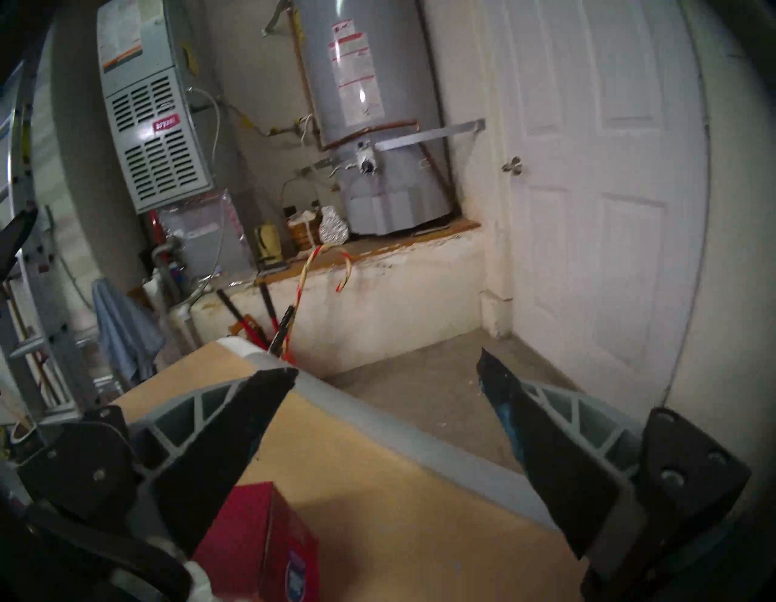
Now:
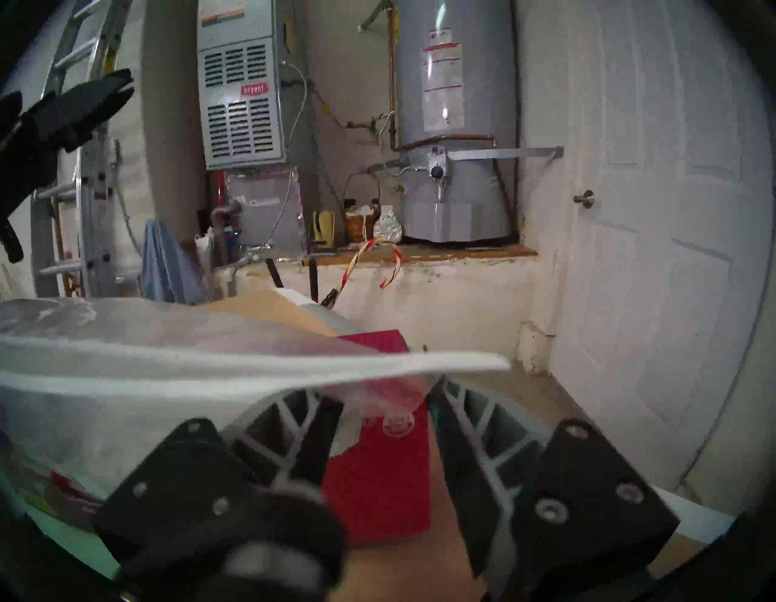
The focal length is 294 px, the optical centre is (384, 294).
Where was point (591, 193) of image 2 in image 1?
[518, 160]
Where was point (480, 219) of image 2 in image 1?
[420, 202]
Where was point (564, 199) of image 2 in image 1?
[495, 169]
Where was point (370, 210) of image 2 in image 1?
[311, 215]
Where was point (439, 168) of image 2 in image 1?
[368, 162]
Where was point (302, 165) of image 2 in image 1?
[231, 186]
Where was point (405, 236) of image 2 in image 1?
[352, 233]
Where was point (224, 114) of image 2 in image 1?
[141, 154]
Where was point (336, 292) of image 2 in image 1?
[293, 307]
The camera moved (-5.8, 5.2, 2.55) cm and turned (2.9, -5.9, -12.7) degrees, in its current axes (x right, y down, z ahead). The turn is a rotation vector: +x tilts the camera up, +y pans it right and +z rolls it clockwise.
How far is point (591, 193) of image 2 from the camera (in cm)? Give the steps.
Match in image 1: (518, 160)
Lens distortion: too large to triangulate
Depth by eye ≈ 103.6 cm
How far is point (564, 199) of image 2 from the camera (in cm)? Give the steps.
Match in image 1: (495, 169)
Lens distortion: too large to triangulate
Depth by eye ≈ 117.2 cm
